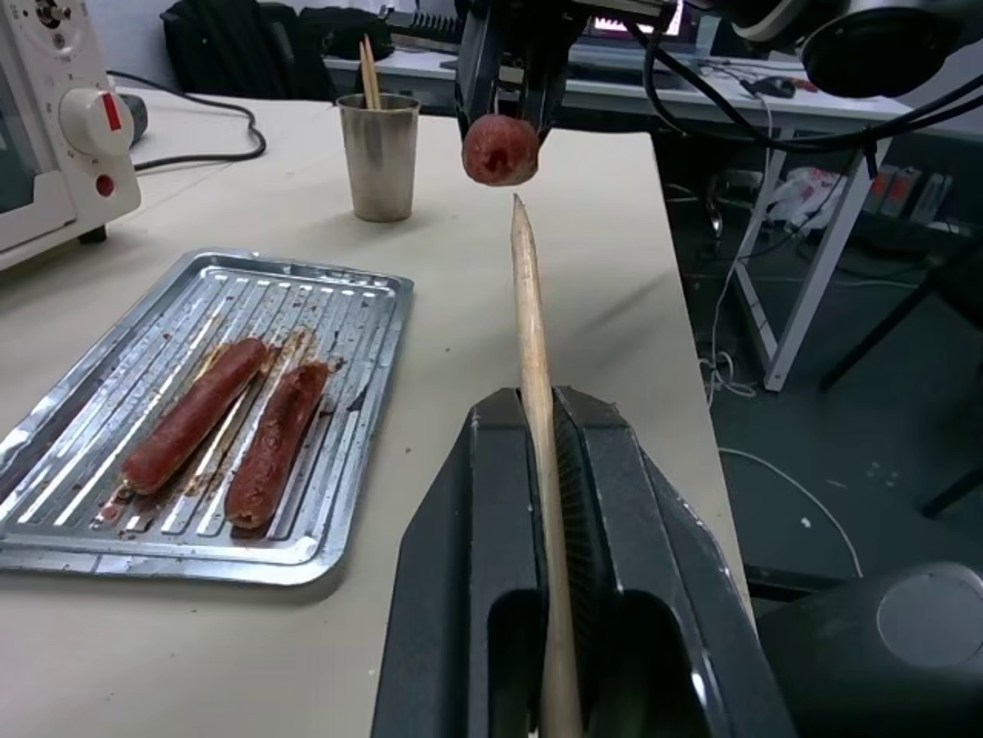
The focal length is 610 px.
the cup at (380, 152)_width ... 5.2 centimeters.
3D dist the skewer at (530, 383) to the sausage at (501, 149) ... 15.0 centimeters.
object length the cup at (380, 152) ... 8.1 centimeters.
